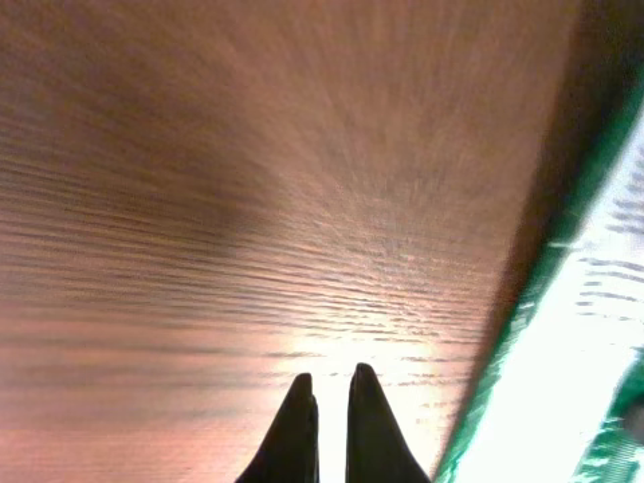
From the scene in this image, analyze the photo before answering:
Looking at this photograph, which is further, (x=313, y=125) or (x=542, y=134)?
(x=542, y=134)

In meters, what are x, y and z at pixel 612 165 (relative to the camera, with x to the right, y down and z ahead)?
(0.095, -0.025, 0.141)

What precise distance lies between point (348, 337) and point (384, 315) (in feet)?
0.042

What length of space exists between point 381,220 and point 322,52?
0.152 feet

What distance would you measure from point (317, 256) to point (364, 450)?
0.062 meters

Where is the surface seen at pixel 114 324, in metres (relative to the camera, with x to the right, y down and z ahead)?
(-0.052, 0.021, 0.109)

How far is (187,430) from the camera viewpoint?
0.127 metres

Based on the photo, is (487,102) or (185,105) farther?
(487,102)

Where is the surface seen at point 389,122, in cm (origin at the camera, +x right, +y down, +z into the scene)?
(1.7, -3.1, 11.2)

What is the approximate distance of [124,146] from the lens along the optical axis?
3.75 inches

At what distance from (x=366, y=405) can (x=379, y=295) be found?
58 millimetres

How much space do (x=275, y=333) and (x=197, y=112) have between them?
6.3 cm

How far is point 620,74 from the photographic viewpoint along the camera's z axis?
0.422 ft

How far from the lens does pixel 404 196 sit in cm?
12.1

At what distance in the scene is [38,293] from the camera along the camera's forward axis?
0.330ft

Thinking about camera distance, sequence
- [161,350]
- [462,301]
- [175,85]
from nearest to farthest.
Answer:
[175,85]
[161,350]
[462,301]

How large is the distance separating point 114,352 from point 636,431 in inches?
8.96

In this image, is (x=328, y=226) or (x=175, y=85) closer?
(x=175, y=85)

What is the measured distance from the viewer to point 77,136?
9.2 centimetres

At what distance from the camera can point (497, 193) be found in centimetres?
13.1

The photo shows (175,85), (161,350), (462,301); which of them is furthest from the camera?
(462,301)

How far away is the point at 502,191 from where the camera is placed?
0.131 meters

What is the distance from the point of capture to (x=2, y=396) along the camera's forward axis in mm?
107
